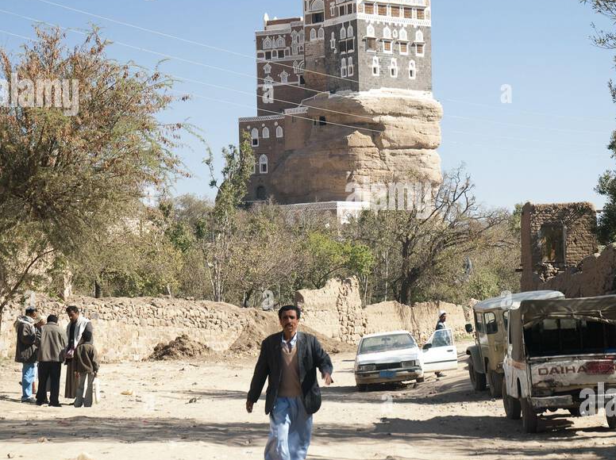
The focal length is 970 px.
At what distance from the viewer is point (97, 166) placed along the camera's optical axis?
76.5 feet

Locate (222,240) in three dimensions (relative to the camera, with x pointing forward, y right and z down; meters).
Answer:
(53.18, -4.59, 0.58)

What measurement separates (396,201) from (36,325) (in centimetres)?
3494

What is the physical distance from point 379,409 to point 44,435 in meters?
8.46

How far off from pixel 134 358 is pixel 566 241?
1662 cm

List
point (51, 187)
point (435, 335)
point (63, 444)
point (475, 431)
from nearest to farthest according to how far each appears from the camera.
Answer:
point (63, 444) → point (475, 431) → point (51, 187) → point (435, 335)

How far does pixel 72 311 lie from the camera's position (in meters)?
18.7

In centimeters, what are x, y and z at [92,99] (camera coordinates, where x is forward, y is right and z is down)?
(2345, -506, -308)

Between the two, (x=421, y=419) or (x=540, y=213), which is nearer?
(x=421, y=419)

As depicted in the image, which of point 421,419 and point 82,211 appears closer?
point 421,419

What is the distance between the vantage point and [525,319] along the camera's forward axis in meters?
15.6

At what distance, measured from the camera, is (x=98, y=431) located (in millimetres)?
15813

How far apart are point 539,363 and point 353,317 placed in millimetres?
31488

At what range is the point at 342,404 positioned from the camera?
2269cm

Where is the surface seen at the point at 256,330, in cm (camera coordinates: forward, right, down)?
(4143, -218, 425)

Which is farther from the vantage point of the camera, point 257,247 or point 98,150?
point 257,247

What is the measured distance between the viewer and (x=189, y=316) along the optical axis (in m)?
39.6

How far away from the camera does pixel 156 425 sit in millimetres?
17276

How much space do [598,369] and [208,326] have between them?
26.8m

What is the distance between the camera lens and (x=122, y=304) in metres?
37.6

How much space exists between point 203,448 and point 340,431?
3.92 m

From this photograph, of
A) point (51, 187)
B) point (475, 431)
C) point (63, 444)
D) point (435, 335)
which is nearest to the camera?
point (63, 444)

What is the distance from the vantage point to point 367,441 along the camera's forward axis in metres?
15.4
